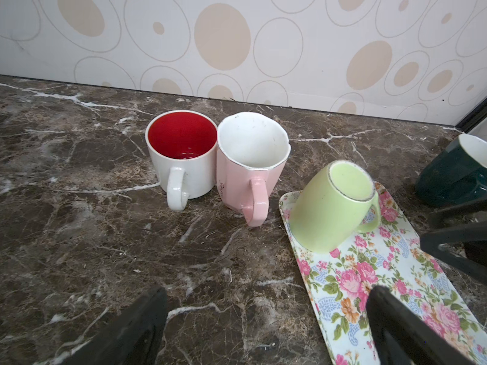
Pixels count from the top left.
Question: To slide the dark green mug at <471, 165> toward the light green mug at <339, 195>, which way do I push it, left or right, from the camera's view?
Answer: Left

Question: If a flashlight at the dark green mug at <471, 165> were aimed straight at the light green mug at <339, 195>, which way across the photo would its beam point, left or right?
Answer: Left

